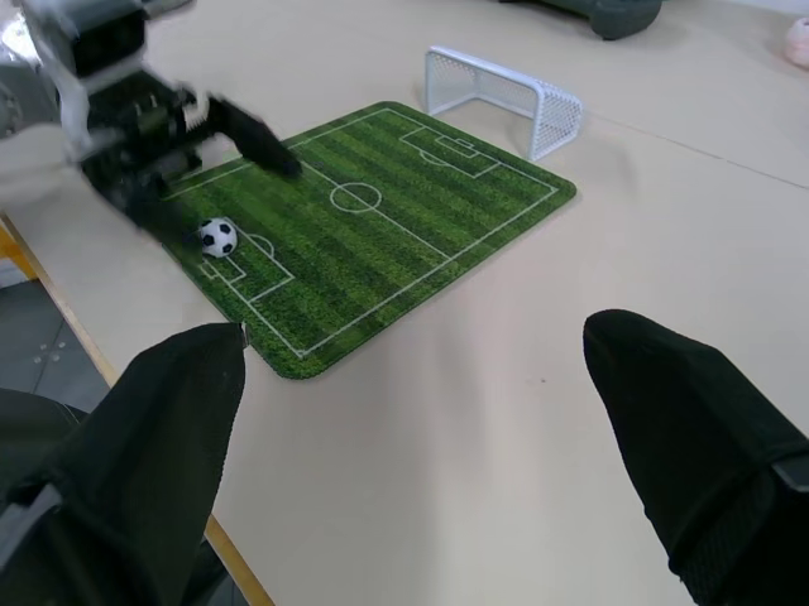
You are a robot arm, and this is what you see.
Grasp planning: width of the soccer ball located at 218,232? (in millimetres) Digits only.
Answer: 21
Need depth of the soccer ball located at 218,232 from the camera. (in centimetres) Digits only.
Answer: 29
